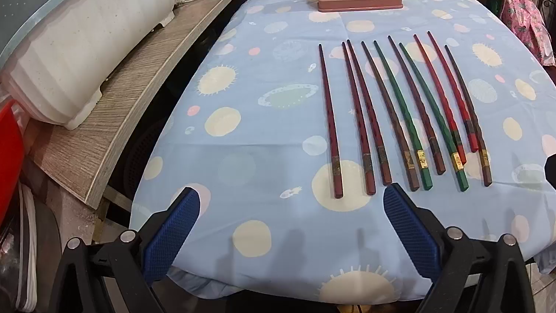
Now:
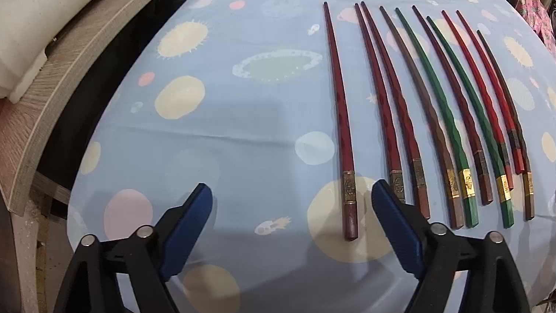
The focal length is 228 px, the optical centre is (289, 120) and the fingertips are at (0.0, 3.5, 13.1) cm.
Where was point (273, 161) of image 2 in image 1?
[289, 155]
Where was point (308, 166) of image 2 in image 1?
[311, 156]
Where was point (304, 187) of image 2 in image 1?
[308, 169]
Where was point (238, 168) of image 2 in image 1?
[267, 161]
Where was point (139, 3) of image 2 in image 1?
[180, 53]
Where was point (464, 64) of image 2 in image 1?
[426, 77]
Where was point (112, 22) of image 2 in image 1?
[163, 69]
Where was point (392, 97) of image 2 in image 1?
[366, 109]
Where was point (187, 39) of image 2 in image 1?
[220, 80]
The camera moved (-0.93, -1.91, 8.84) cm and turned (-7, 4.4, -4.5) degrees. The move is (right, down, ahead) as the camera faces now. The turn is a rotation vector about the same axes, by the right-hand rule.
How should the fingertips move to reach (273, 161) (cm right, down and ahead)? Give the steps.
In image 1: (289, 155)
Lens distortion: small
With the camera's turn undone = (289, 155) rotated by (7, -4.4, 4.5) degrees = (270, 126)
Disparity in y = 126 - 161 = -35 px
Pixels from centre = 126 - 120 = 6 px
Depth = (focal length × move down - pixels from centre × move ahead) / disparity = (228 × (-1.91) - 6 × 8.84) / (-35) = (-435.48 - 53.04) / (-35) = -488.52 / (-35) = 14.0 cm
Right of the camera = (x - centre x) × depth / focal length = (273 - 289) × 14.0 / 228 = -1.0 cm
Down from the camera = (y - centre y) × depth / focal length = (161 - 120) × 14.0 / 228 = 2.5 cm
From the fingertips = (right, down, depth) - fingertips = (-1.0, 2.5, 14.0) - (0.0, 3.5, 13.1) = (-1.0, -1.0, 0.9) cm
Between the fingers? maybe
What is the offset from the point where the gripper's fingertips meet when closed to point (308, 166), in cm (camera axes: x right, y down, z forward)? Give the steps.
In image 1: (311, 156)
Lens distortion: small
With the camera's turn undone = (311, 156) rotated by (7, -4.4, 4.5) degrees = (292, 129)
Disparity in y = 129 - 166 = -37 px
Pixels from centre = 129 - 120 = 9 px
Depth = (focal length × move down - pixels from centre × move ahead) / disparity = (228 × (-1.91) - 9 × 8.84) / (-37) = (-435.48 - 79.56) / (-37) = -515.04 / (-37) = 13.9 cm
Right of the camera = (x - centre x) × depth / focal length = (308 - 289) × 13.9 / 228 = 1.2 cm
Down from the camera = (y - centre y) × depth / focal length = (166 - 120) × 13.9 / 228 = 2.8 cm
From the fingertips = (right, down, depth) - fingertips = (1.2, 2.8, 13.9) - (0.0, 3.5, 13.1) = (1.2, -0.7, 0.8) cm
Between the fingers? maybe
